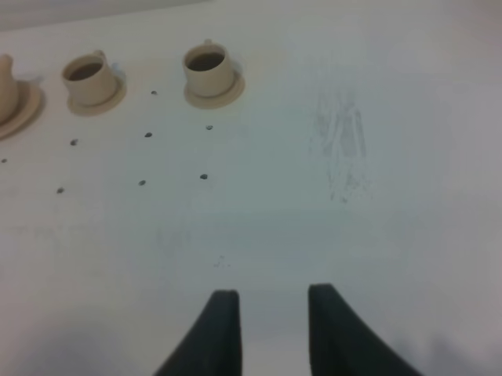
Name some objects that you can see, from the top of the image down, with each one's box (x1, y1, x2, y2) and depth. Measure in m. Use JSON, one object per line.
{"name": "beige cup", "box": [184, 39, 235, 97], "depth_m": 0.557}
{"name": "beige cup", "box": [62, 51, 118, 107], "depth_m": 0.550}
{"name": "beige cup", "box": [0, 55, 20, 125], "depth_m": 0.560}
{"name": "beige saucer", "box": [184, 72, 246, 109], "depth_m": 0.560}
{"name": "beige saucer", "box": [67, 76, 126, 116], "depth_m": 0.584}
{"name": "beige saucer", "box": [0, 81, 42, 139], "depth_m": 0.604}

